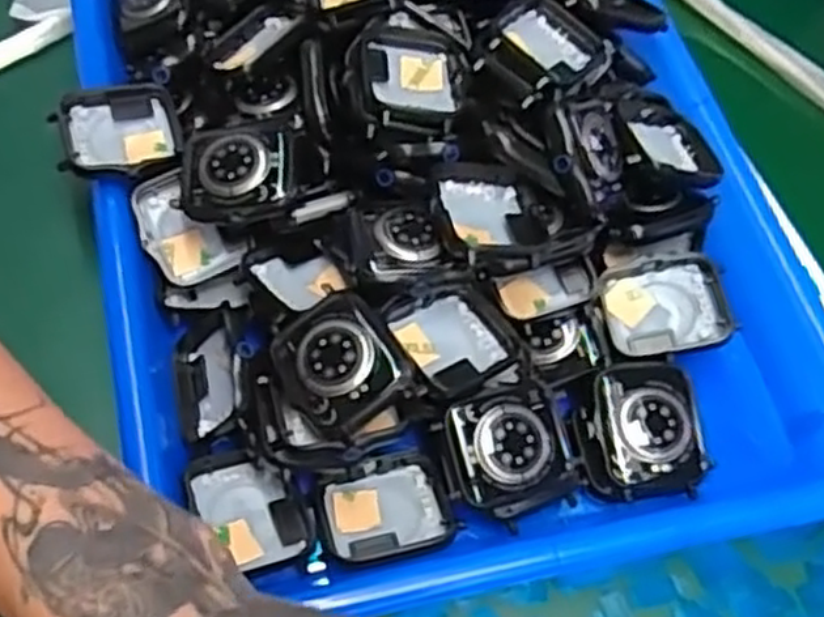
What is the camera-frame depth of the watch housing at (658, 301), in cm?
33.0
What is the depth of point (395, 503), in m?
0.301
